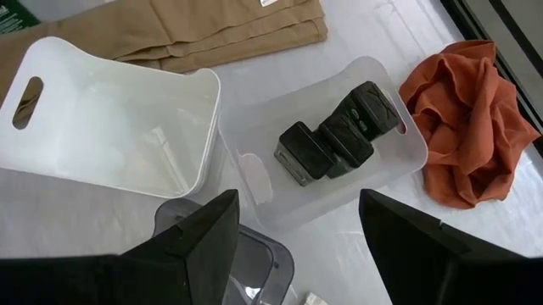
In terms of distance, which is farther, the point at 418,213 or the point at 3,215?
the point at 3,215

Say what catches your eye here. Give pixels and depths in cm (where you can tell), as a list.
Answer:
- white tray [111, 119]: 34.4 cm
- orange cloth [462, 119]: 35.0 cm
- grey tray [264, 263]
- clear tray [254, 177]

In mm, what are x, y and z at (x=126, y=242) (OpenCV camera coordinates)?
(-172, 102, 316)

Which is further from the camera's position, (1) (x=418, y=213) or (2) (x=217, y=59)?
(2) (x=217, y=59)

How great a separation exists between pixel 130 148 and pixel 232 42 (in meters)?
0.195

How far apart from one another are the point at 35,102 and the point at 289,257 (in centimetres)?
33.1

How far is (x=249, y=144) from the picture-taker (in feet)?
1.171

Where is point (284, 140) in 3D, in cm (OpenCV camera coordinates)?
(0.9, -1.4, 27.3)

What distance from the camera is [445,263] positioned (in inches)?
2.37

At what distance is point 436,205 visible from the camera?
36.4cm

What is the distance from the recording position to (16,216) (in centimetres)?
31.3

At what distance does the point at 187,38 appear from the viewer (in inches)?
14.73

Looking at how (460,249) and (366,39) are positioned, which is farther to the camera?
(366,39)

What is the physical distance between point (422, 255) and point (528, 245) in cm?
43.3

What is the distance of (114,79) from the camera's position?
0.322 metres

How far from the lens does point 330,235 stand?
1.120ft

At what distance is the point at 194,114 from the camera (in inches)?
13.91

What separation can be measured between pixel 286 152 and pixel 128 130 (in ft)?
0.673
